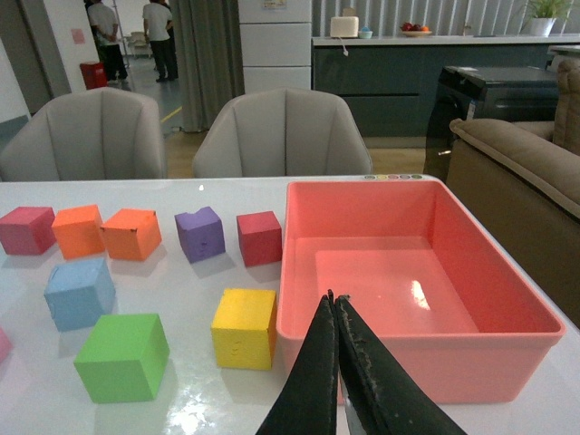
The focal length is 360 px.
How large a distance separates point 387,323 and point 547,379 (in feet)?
0.564

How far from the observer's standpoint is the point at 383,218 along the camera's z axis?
1.980ft

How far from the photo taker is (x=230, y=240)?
0.629 metres

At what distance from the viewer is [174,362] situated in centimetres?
40.8

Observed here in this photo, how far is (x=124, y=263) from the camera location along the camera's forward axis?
577 mm

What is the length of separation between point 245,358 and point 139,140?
32.06 inches

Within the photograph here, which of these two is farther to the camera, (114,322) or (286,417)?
(114,322)

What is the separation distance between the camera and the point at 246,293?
0.409 m

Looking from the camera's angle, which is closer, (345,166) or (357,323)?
(357,323)

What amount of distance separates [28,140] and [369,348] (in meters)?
1.239

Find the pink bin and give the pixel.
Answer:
(417, 362)

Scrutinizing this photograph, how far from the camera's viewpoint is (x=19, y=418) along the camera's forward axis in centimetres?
35.6

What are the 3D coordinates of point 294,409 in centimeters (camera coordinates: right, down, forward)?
(0.1, 3.2, 6.2)

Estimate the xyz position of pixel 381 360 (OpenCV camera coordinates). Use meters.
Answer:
(0.018, 0.028, 0.073)

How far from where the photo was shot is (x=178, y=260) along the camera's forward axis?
1.902 feet

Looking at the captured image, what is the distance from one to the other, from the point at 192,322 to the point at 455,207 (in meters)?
0.393

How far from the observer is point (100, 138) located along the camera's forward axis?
1059mm

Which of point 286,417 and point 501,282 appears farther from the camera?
point 501,282
